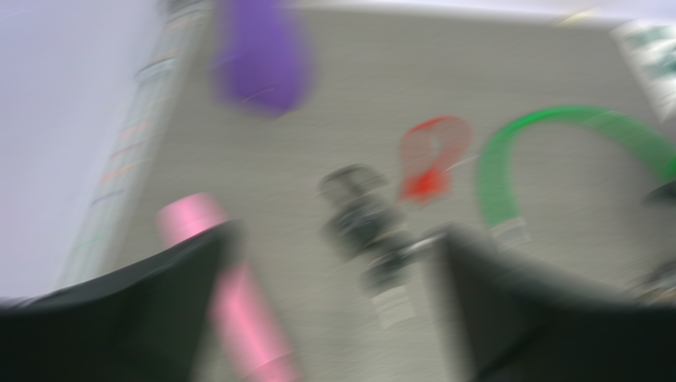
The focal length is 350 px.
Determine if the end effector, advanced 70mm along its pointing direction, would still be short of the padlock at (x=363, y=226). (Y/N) Y
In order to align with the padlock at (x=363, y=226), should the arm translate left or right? Right
